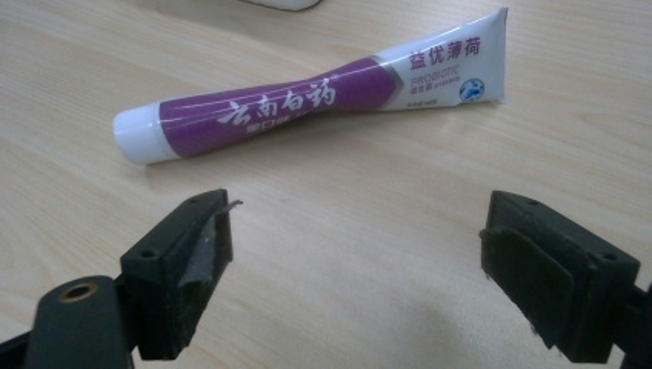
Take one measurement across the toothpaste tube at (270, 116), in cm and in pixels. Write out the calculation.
Actual size: about 18.7 cm
Opposite edges: (125, 156), (503, 54)
Size in the image = sqrt((503 - 125)^2 + (156 - 54)^2) = 392 px
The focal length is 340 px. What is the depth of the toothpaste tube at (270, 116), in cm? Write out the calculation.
Depth = focal length * actual size / size in the image = 340 * 18.7 / 392 = 16.2 cm
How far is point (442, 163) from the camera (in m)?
0.159
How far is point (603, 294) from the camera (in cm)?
6.1
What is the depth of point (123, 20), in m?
0.248
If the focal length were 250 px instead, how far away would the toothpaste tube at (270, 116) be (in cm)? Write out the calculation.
Depth = focal length * actual size / size in the image = 250 * 18.7 / 392 = 11.9 cm
